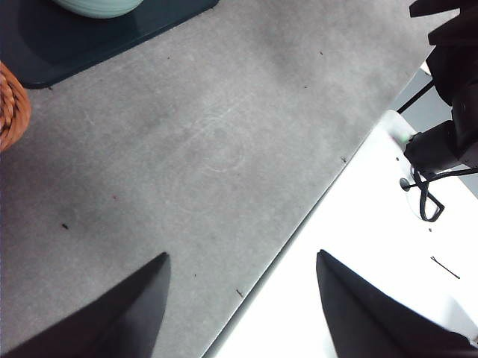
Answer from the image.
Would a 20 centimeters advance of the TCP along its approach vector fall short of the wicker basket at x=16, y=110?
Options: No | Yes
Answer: No
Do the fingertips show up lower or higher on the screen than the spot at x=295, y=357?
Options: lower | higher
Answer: higher
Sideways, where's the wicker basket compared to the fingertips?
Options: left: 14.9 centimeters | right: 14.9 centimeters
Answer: left: 14.9 centimeters
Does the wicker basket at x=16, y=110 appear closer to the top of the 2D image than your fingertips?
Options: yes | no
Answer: yes
